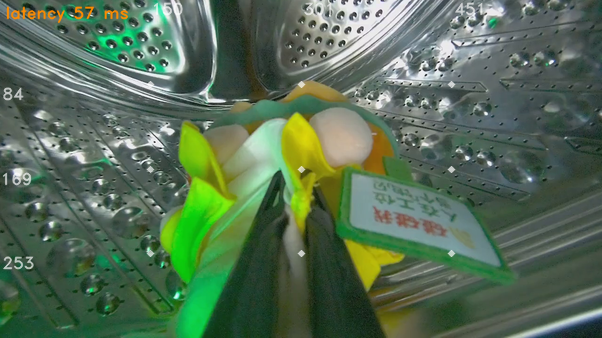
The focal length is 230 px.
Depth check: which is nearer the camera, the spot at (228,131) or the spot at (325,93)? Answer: The spot at (228,131)
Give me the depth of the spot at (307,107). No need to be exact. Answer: Roughly 146 mm
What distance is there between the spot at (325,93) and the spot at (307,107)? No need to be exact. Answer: Roughly 16 mm
